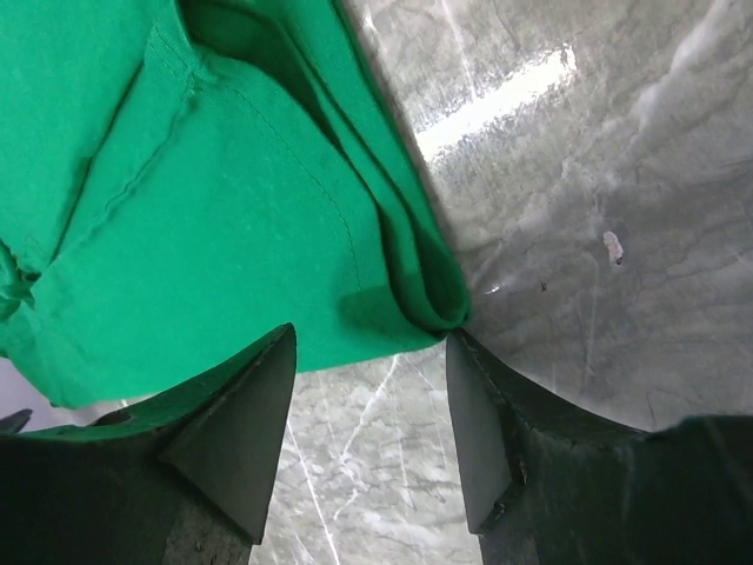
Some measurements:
How far in the gripper's pointing direction does the cloth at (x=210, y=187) lie beyond the fingertips? 61 mm
Is the cloth rightward of where the gripper currently is? Return a boolean. false
